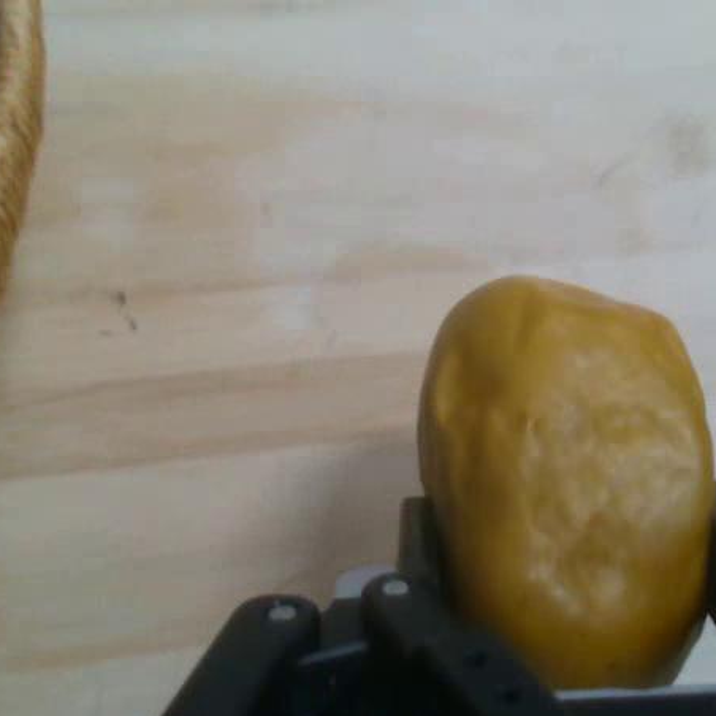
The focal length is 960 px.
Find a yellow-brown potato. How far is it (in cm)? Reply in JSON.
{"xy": [567, 458], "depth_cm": 15.0}
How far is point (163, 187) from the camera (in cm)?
28.1
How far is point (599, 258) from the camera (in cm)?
29.3
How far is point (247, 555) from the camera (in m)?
0.25
